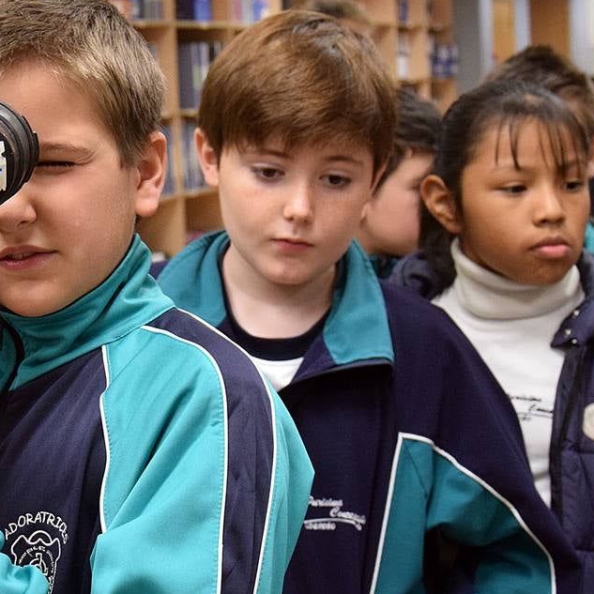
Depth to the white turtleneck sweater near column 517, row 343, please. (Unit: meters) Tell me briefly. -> About 2.18 m.
